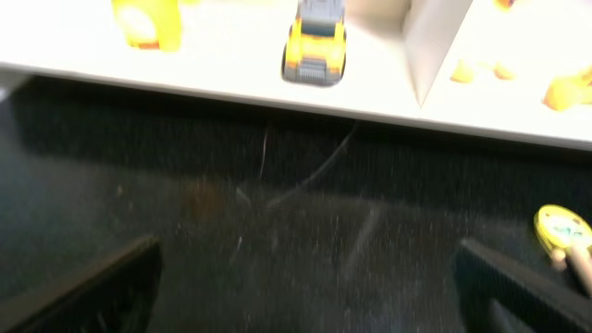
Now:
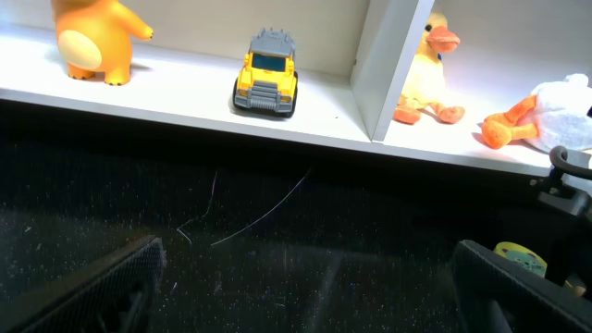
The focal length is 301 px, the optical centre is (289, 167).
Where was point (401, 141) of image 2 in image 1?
[453, 107]
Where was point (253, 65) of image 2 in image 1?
[302, 33]
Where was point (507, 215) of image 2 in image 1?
[560, 174]
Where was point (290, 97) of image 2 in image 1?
[339, 67]
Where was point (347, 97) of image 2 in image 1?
[398, 51]
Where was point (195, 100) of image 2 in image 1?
[245, 68]
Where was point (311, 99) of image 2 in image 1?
[360, 56]
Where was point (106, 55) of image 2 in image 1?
[160, 28]
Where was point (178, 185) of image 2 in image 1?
[232, 146]
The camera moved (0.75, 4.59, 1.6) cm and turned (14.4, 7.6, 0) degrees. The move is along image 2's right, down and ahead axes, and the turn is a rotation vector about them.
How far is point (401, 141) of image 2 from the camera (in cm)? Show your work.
Same point in image 1: (453, 107)
Lens distortion: small
With the camera's turn undone = (453, 107) rotated by (-14.4, -7.6, 0) degrees = (402, 185)
Disparity in y = 185 - 141 = 44 px
Pixels from centre = 185 - 167 = 18 px
Depth = (focal length · move down - pixels from centre · move ahead) / disparity = (301 · 4.59 - 18 · 1.6) / 44 = (1381.59 - 28.8) / 44 = 1352.79 / 44 = 30.7 cm
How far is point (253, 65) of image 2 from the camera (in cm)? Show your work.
Same point in image 1: (302, 33)
Lens distortion: small
With the camera's turn undone = (302, 33) rotated by (-14.4, -7.6, 0) degrees = (262, 116)
Disparity in y = 116 - 65 = 51 px
Pixels from centre = 116 - 167 = -51 px
Depth = (focal length · move down - pixels from centre · move ahead) / disparity = (301 · 4.59 - (-51) · 1.6) / 51 = (1381.59 - (-81.6)) / 51 = 1463.19 / 51 = 28.7 cm
